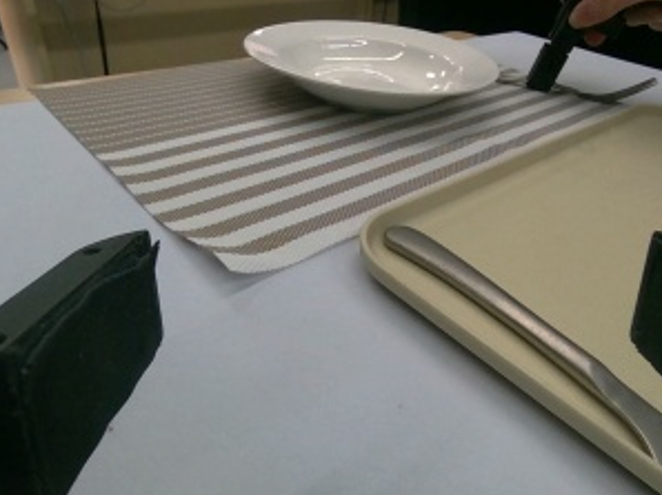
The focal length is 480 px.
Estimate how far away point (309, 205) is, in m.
0.262
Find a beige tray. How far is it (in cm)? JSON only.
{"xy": [549, 220], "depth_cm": 26.6}
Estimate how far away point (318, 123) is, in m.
0.360
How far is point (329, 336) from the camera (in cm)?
18.6
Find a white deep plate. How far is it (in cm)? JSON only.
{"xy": [374, 67], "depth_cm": 46.2}
